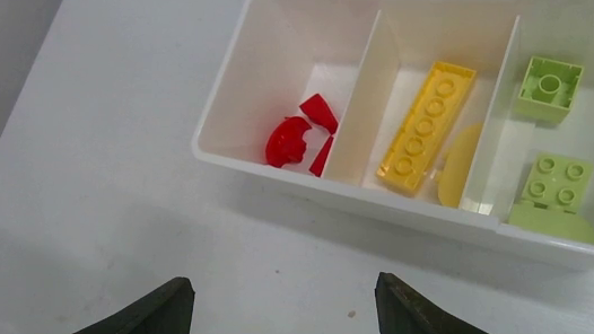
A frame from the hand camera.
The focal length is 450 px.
[request] Tell me: right or left, which way does the small square block at pixel x=549, y=88 have to move to be centred across the width of the photo? Answer in JSON.
[reply] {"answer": "left"}
[request] Based on the photo, is the small square block at pixel x=549, y=88 narrow enough to grip with fingers that open to 0.7in? Answer in JSON.
[reply] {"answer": false}
[request] If the long yellow studded brick at pixel x=428, y=122 were picked up and set down at the small square block at pixel x=549, y=88, which way would it have moved across the image: left or right? Answer in JSON.
[reply] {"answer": "right"}
